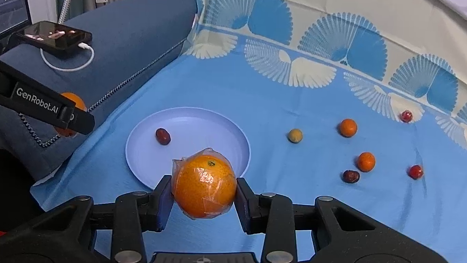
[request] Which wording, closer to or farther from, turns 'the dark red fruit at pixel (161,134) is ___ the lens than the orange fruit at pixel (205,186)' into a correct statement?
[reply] Farther from.
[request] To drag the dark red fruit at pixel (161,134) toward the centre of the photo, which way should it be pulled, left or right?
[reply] Right.
